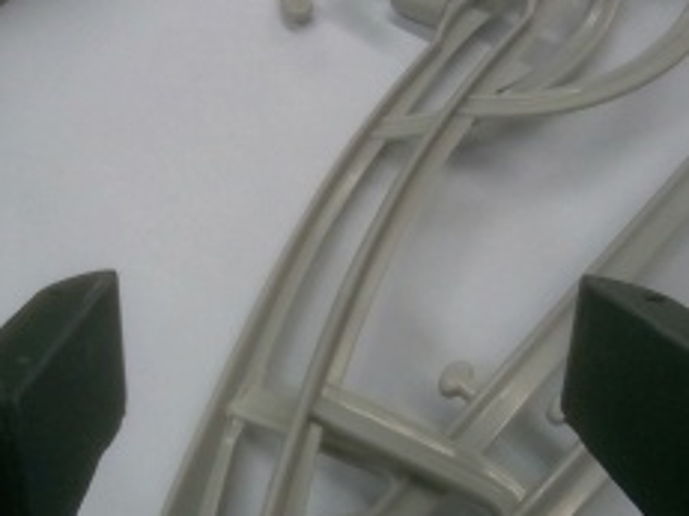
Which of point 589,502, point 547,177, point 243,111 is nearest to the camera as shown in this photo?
point 589,502

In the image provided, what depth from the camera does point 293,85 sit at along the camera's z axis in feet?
0.831

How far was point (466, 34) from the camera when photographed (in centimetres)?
24.4

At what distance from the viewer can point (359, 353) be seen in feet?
0.632

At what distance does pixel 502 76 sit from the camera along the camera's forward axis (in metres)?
0.223

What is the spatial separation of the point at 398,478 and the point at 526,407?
4.0 centimetres

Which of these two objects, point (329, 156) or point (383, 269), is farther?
point (329, 156)

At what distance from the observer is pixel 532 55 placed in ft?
0.780

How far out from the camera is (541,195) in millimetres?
211

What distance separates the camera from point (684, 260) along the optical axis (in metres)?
0.192

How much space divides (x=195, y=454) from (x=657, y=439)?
124 mm

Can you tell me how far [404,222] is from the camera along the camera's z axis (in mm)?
205

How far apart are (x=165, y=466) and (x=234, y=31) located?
0.182 metres

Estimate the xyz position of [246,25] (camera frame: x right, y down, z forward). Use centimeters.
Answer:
(-4.3, -10.0, 27.5)

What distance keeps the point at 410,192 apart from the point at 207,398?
8.9 cm

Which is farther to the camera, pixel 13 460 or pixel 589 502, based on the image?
pixel 589 502

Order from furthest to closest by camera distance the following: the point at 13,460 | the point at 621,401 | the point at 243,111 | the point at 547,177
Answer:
the point at 243,111 → the point at 547,177 → the point at 621,401 → the point at 13,460

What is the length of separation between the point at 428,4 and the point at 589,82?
0.248ft

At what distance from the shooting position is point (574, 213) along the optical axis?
8.09 inches

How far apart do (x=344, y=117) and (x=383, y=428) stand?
12.1cm

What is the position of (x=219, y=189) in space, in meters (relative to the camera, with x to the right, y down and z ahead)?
(-0.046, -0.025, 0.233)

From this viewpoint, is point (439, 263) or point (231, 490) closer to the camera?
point (231, 490)

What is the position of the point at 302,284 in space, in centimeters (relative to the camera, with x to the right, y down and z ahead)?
(-1.4, 0.9, 20.7)
